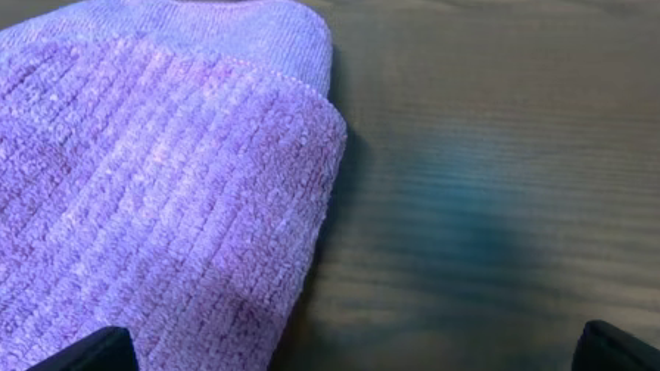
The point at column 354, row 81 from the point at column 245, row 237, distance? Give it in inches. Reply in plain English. Roughly 4.9 inches.
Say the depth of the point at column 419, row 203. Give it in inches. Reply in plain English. It's roughly 8.3 inches from the lens.
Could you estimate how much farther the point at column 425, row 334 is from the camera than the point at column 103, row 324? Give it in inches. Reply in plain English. By about 1.5 inches.
